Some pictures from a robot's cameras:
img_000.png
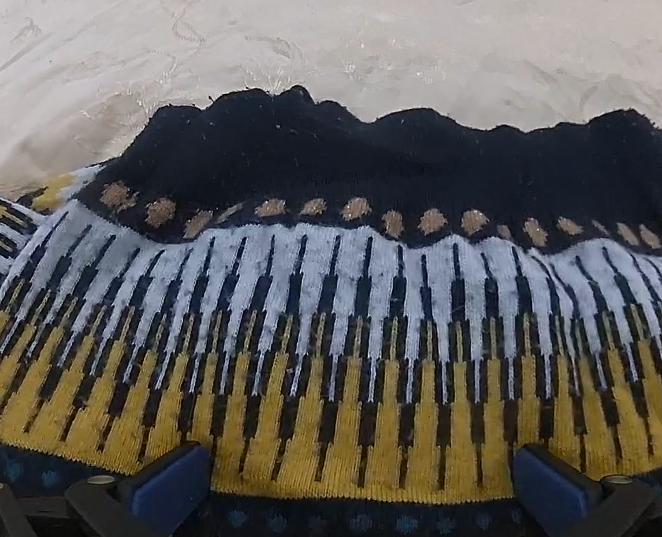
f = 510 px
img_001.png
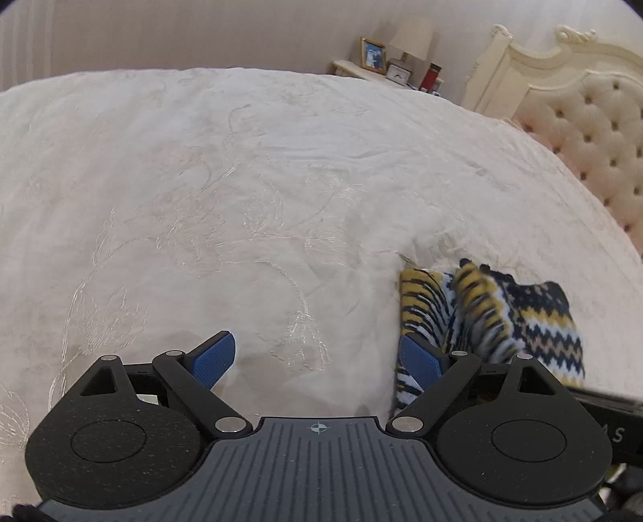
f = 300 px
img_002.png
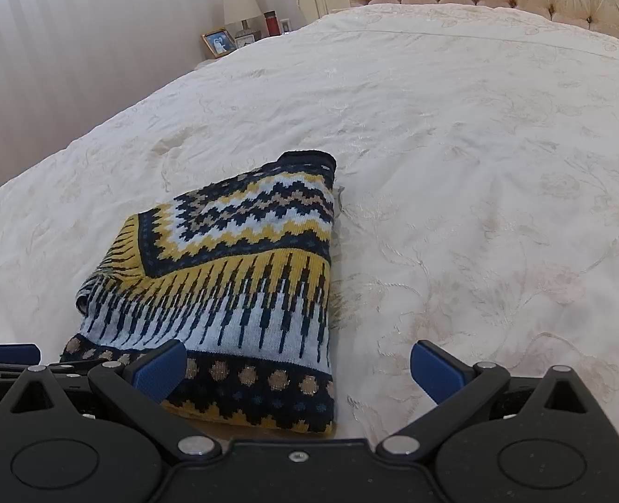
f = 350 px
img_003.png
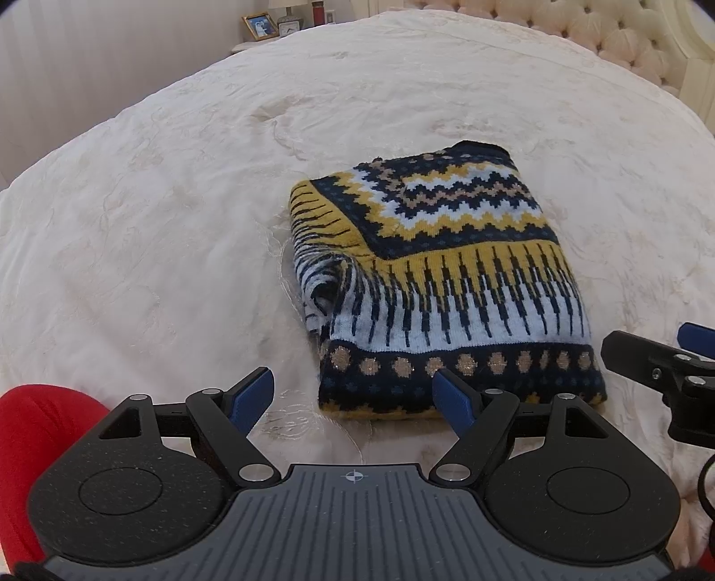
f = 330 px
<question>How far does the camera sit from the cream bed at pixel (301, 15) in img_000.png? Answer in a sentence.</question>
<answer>The range from the camera to the cream bed at pixel (301, 15) in img_000.png is 0.318 m.</answer>
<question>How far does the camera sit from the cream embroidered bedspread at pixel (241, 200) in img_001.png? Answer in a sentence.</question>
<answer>Along the camera's viewing axis, the cream embroidered bedspread at pixel (241, 200) in img_001.png is 0.252 m out.</answer>
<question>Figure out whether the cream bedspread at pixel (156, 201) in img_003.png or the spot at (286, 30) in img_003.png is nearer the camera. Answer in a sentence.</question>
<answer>Comparing the spot at (286, 30) in img_003.png and the cream bedspread at pixel (156, 201) in img_003.png, the smaller distance from the camera belongs to the cream bedspread at pixel (156, 201) in img_003.png.</answer>
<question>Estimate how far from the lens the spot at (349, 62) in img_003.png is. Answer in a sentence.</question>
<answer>The image puts the spot at (349, 62) in img_003.png at a depth of 0.594 m.</answer>
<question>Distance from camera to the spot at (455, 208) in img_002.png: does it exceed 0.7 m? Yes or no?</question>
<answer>no</answer>
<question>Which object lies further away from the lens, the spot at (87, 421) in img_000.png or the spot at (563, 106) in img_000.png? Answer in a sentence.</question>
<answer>Between the spot at (87, 421) in img_000.png and the spot at (563, 106) in img_000.png, the greater distance from the camera belongs to the spot at (563, 106) in img_000.png.</answer>
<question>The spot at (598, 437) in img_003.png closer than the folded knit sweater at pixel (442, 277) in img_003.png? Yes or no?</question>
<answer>yes</answer>
